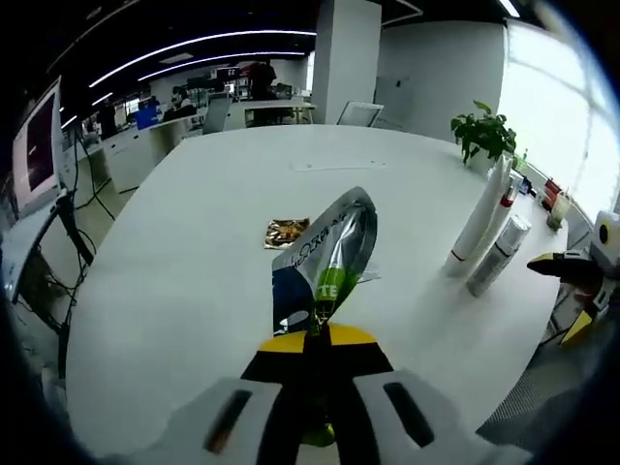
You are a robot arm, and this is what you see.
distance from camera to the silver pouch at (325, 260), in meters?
0.114 meters
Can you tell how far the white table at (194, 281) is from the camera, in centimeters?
22.0 centimeters
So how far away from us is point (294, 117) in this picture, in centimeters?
297.2 centimeters
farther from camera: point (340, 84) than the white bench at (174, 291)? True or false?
True
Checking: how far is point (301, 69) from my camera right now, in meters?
3.958 meters
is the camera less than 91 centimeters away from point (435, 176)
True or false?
True
